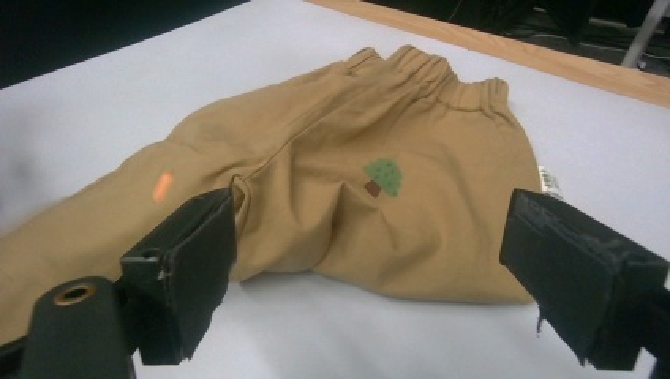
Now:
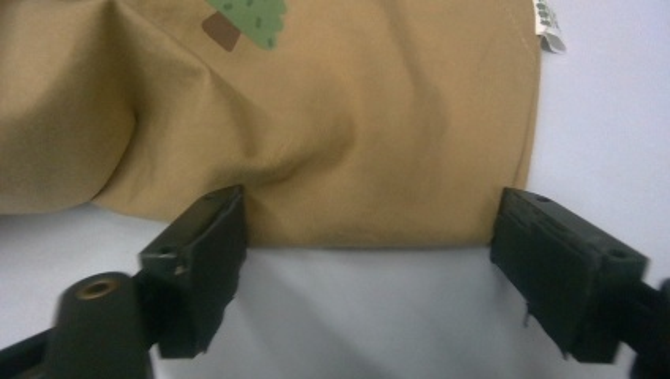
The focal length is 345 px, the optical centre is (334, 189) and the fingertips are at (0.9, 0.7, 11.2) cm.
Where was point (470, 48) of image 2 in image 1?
[502, 200]
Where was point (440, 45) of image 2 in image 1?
[486, 198]
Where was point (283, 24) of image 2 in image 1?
[401, 184]
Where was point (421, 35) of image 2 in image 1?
[473, 193]
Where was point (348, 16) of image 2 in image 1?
[436, 182]
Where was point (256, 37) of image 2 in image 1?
[388, 191]
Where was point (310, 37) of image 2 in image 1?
[412, 194]
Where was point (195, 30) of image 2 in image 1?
[361, 188]
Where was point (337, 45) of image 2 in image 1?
[430, 196]
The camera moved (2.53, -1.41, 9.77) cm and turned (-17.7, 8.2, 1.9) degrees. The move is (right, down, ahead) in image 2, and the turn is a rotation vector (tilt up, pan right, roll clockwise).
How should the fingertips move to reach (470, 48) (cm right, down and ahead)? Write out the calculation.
Same point in image 1: (502, 200)
Lens distortion: too large to triangulate
Depth ≈ 12.5 cm
Right of the camera = (x − centre x) × depth / focal length = (470 − 334) × 12.5 / 345 = 4.9 cm
Down from the camera = (y − centre y) × depth / focal length = (48 − 189) × 12.5 / 345 = -5.1 cm
From the fingertips = (right, down, depth) − fingertips = (4.9, -5.1, 12.5) − (0.9, 0.7, 11.2) = (4.0, -5.8, 1.3) cm
Between the fingers? no
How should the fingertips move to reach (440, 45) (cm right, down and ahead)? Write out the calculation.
Same point in image 1: (486, 198)
Lens distortion: small
With the camera's turn undone = (486, 198) rotated by (17.7, -8.2, -1.9) degrees = (433, 87)
Disparity in y = 87 − 45 = 42 px
Pixels from centre = 87 − 189 = -102 px
Depth = (focal length × move down − pixels from centre × move ahead) / disparity = (345 × (-1.41) − (-102) × 9.77) / 42 = (-486.45 − (-996.54)) / 42 = 510.09 / 42 = 12.1 cm
Right of the camera = (x − centre x) × depth / focal length = (440 − 334) × 12.1 / 345 = 3.7 cm
Down from the camera = (y − centre y) × depth / focal length = (45 − 189) × 12.1 / 345 = -5.1 cm
From the fingertips = (right, down, depth) − fingertips = (3.7, -5.1, 12.1) − (0.9, 0.7, 11.2) = (2.8, -5.8, 0.9) cm
Between the fingers? no
